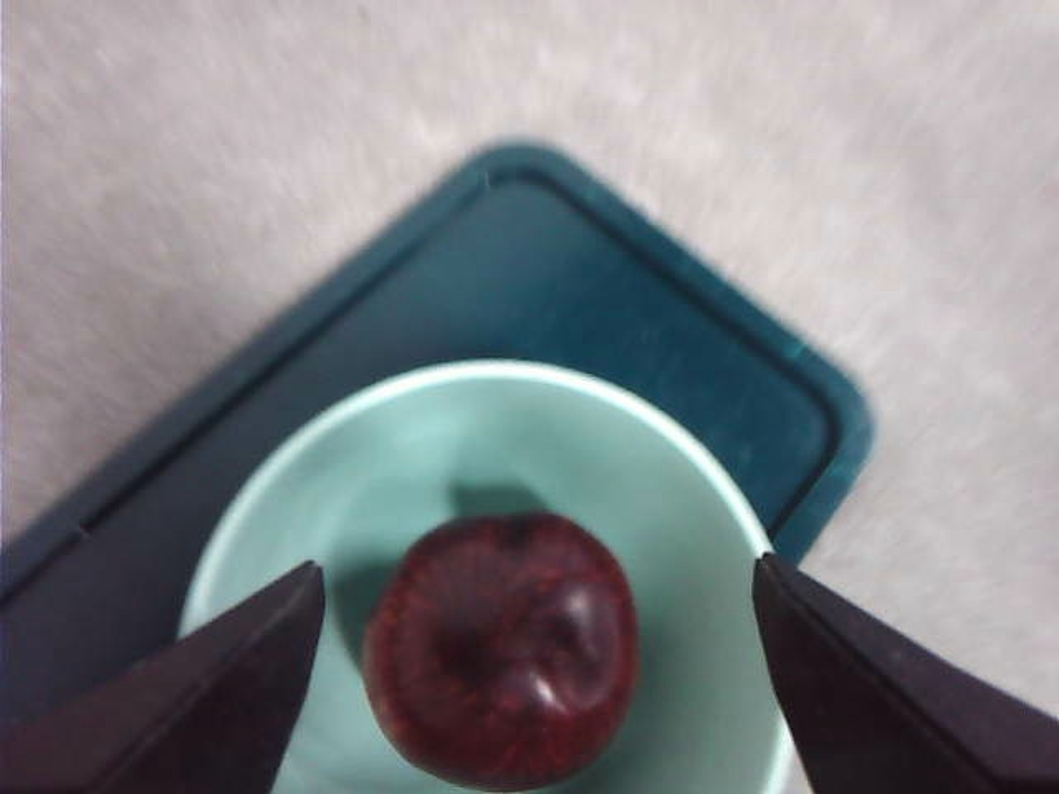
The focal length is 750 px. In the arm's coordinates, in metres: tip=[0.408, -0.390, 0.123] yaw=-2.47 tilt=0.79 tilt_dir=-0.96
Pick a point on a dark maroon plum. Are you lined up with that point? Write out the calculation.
Dark maroon plum: at (502, 649)
Spot straight below the gripper: (537, 609)
Gap right in the image ~ -0.007 m
Gap up in the image ~ -0.007 m
Image right, in the arm's axes = (cos(yaw), sin(yaw)) = (cos(-2.47), sin(-2.47)) = (-0.783, -0.622)
Image up, in the arm's axes = (-sin(yaw), cos(yaw)) = (0.622, -0.783)
Move = gap right * image right + gap up * image up = -0.007 * (-0.783, -0.622) + (-0.007) * (0.622, -0.783) = (0.001, 0.010) m
Target = tip + move = (0.408, -0.390) + (0.001, 0.010) = (0.409, -0.380) m
Distance to move = sqrt(0.001**2 + 0.010**2) = 0.010 m
Lined up (within 0.02 m)? 0.010 < 0.02, so yes
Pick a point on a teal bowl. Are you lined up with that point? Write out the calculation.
Teal bowl: at (662, 463)
Spot straight below the gripper: (537, 609)
Gap right in the image ~ 0.031 m
Gap up in the image ~ 0.036 m
Image right, in the arm's axes = (cos(yaw), sin(yaw)) = (cos(-2.47), sin(-2.47)) = (-0.783, -0.622)
Image up, in the arm's axes = (-sin(yaw), cos(yaw)) = (0.622, -0.783)
Move = gap right * image right + gap up * image up = 0.031 * (-0.783, -0.622) + 0.036 * (0.622, -0.783) = (-0.002, -0.047) m
Target = tip + move = (0.408, -0.390) + (-0.002, -0.047) = (0.406, -0.437) m
Distance to move = sqrt((-0.002)**2 + (-0.047)**2) = 0.047 m
Lined up (within 0.02 m)? 0.047 >= 0.02, so no
